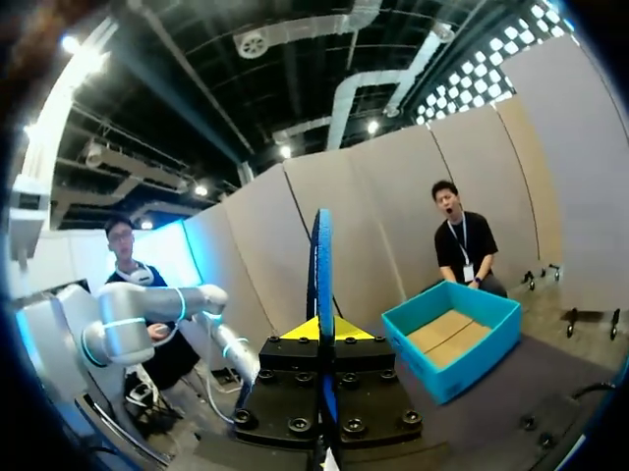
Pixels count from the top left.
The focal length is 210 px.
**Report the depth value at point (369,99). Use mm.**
Close to 4882 mm.

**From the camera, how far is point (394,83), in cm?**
I'd say 409.2 cm.

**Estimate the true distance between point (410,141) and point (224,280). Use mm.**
I get 2223 mm.

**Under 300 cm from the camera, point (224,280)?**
yes

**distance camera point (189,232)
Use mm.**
Roughly 1766 mm from the viewpoint.

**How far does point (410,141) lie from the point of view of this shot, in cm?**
Estimated at 164.3 cm.

